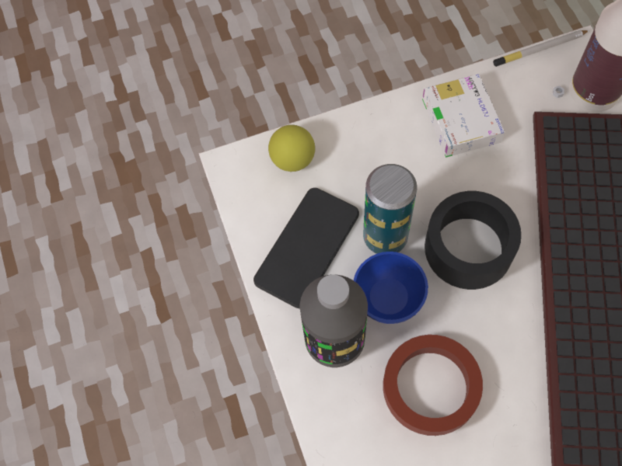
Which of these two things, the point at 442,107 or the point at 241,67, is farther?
the point at 241,67

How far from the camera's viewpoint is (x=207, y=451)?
161.9 cm

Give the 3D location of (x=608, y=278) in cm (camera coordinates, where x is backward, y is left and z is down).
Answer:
(-90.7, -33.3, 5.1)

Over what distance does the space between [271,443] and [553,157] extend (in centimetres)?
90.7

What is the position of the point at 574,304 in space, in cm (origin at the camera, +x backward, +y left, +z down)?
(-89.6, -29.1, 8.0)

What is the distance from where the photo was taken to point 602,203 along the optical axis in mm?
945

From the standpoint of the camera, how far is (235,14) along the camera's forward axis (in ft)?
6.739

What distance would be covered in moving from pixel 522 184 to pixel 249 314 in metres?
0.879

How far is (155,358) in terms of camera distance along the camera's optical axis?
1.701 m

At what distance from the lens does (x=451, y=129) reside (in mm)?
980

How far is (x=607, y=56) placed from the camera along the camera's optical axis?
0.919 metres

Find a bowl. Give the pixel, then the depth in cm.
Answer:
[392, 286], 92.6 cm

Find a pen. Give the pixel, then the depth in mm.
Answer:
(539,47), 1045 mm

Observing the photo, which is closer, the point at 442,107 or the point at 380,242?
the point at 380,242

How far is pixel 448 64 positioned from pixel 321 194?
1110 millimetres

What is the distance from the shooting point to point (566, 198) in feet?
3.118

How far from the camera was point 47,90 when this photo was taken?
1982 millimetres

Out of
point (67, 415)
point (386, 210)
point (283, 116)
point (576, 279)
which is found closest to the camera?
point (386, 210)

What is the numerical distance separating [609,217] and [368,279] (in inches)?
11.39
